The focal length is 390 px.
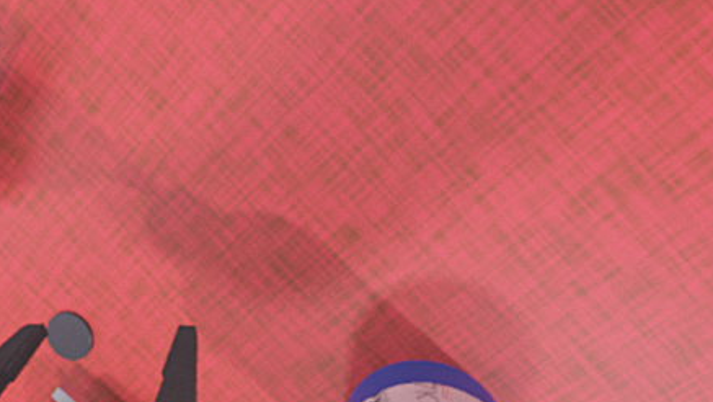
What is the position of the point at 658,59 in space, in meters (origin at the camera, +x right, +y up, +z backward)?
(0.095, 0.045, -0.137)

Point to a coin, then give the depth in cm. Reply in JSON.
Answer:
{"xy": [70, 335], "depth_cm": 16.4}

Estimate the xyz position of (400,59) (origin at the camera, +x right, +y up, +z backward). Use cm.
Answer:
(1.4, 5.0, -14.1)

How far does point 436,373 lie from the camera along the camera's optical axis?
0.495 feet

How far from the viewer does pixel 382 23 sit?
0.139 metres

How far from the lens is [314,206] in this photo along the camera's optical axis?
0.151 meters

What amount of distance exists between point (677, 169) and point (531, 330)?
72 mm

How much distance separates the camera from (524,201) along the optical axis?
0.147m

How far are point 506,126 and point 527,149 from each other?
0.035ft

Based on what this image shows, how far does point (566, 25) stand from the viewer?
0.137 meters

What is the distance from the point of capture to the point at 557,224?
0.148 meters

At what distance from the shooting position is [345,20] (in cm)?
13.9

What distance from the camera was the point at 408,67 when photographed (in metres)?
0.141
